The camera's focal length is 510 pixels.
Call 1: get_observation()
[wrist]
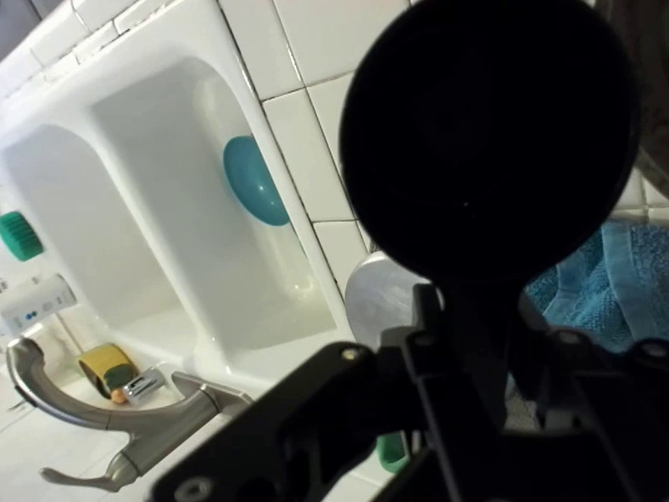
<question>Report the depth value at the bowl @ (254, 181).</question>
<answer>31.6 inches</answer>
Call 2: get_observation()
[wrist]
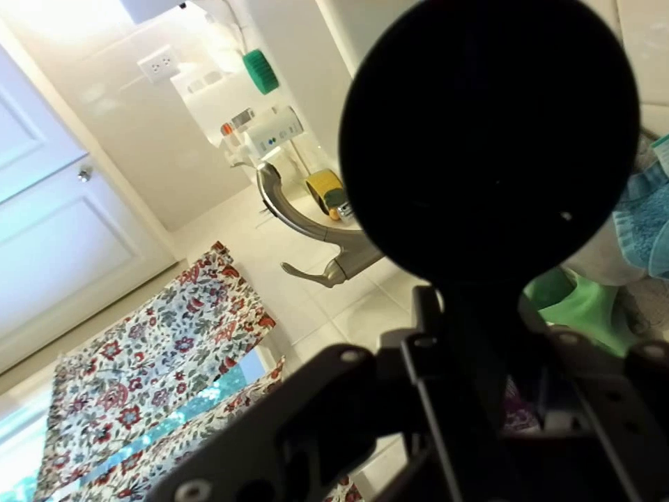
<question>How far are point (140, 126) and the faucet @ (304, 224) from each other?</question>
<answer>50.9 inches</answer>
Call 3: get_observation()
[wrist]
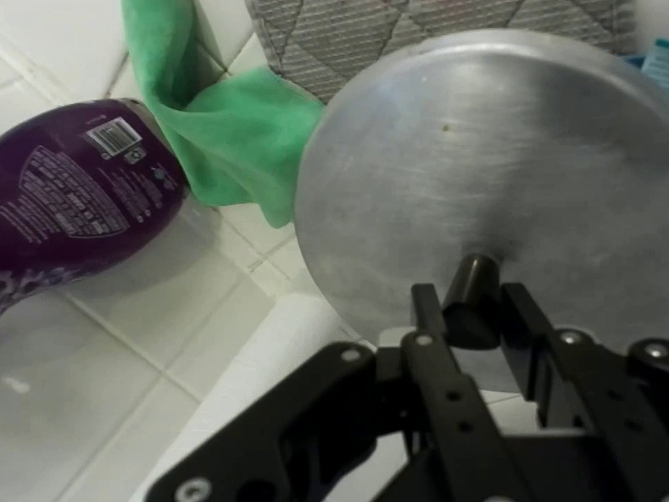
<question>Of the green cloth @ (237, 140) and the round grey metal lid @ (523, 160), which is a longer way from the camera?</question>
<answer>The green cloth</answer>
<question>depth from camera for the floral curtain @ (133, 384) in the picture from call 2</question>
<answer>46.5 inches</answer>
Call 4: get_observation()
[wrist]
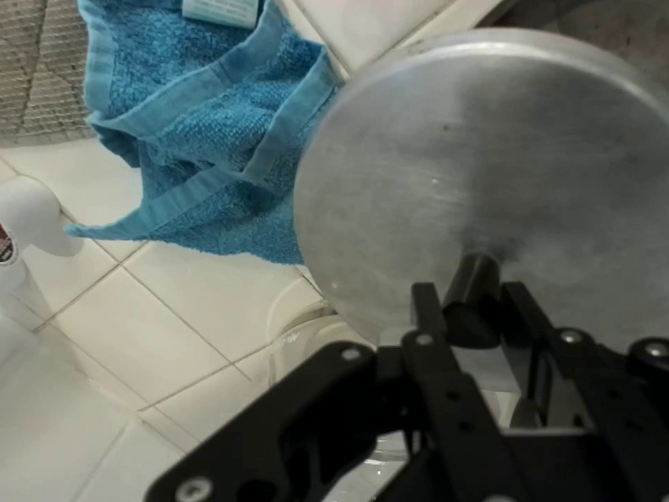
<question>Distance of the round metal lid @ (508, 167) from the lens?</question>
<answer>6.1 inches</answer>
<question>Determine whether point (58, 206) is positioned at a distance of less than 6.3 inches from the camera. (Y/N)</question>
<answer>N</answer>
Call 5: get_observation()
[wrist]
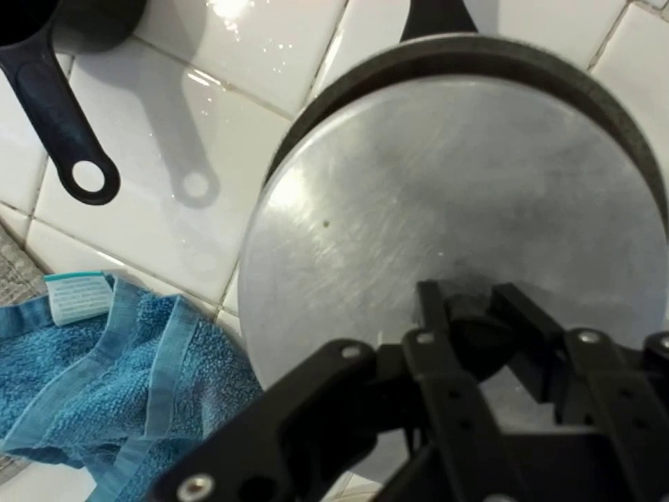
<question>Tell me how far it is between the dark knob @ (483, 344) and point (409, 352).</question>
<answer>1.1 inches</answer>
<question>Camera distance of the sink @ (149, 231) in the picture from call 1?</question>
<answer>32.1 inches</answer>
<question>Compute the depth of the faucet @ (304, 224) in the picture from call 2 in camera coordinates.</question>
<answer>39.4 inches</answer>
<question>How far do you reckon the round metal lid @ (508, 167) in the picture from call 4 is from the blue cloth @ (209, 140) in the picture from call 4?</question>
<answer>5.5 inches</answer>
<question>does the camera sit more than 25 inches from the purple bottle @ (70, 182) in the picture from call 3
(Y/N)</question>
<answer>N</answer>
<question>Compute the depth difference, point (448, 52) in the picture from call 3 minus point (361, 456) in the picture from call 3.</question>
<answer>1.0 inches</answer>
